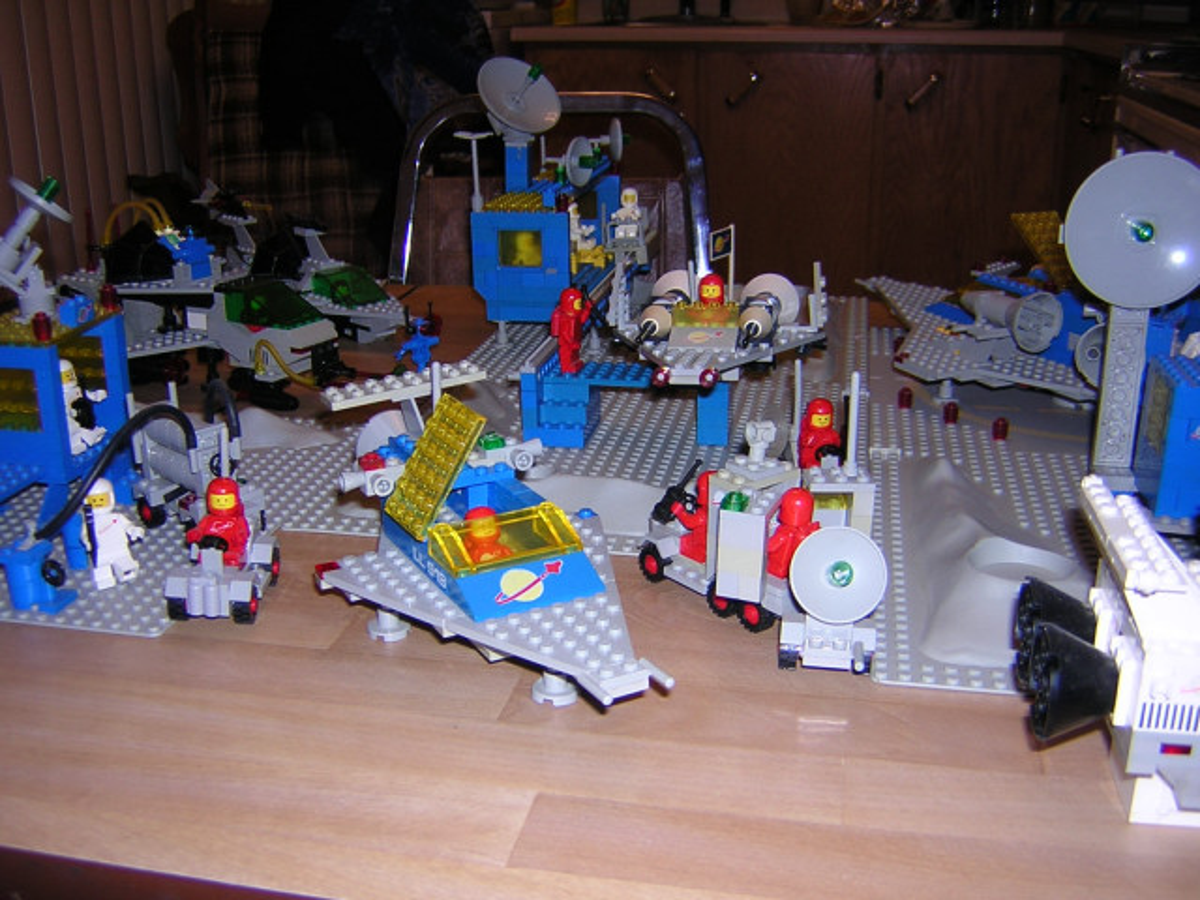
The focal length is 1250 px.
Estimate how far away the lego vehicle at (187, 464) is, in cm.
56.5
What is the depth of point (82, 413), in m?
0.554
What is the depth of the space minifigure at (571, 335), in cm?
65.5
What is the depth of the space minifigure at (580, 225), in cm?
84.0
